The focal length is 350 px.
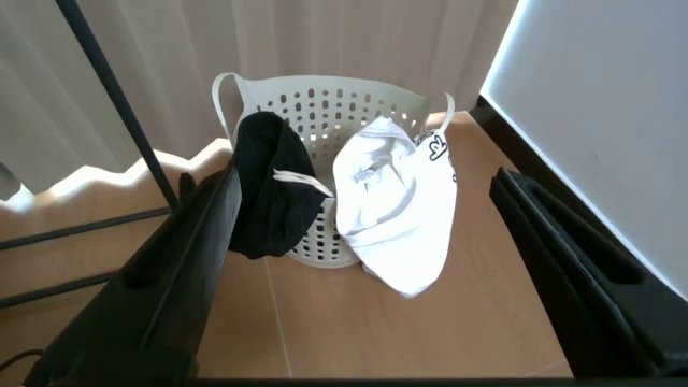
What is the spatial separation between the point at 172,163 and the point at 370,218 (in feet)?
2.469

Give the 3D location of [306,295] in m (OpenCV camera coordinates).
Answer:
(-0.083, 0.237, 0.818)

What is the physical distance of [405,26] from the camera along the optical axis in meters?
0.962

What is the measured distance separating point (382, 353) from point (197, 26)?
840 mm

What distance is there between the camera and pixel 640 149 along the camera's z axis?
77.2 cm

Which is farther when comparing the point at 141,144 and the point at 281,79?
the point at 281,79

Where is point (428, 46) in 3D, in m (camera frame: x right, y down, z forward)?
(0.254, -0.435, 1.030)

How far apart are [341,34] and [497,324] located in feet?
2.657

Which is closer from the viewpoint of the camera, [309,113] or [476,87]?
[309,113]

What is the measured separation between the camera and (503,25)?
1.028m

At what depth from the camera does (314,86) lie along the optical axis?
0.844 metres

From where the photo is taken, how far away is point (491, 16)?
39.55 inches

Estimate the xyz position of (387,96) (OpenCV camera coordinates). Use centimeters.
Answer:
(10.8, -23.3, 83.4)

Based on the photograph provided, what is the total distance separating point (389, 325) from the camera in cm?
77.9

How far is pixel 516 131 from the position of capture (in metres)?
1.119

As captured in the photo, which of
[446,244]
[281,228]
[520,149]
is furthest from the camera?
[520,149]

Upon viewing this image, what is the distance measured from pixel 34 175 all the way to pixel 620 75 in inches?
57.39

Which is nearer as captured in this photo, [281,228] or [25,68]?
[281,228]

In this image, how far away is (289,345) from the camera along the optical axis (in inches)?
29.18

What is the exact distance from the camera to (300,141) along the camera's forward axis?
663mm

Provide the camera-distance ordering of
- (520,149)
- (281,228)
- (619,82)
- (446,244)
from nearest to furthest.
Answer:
(281,228) → (446,244) → (619,82) → (520,149)

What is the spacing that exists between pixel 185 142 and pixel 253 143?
49.9 centimetres

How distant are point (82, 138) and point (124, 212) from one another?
0.216 meters
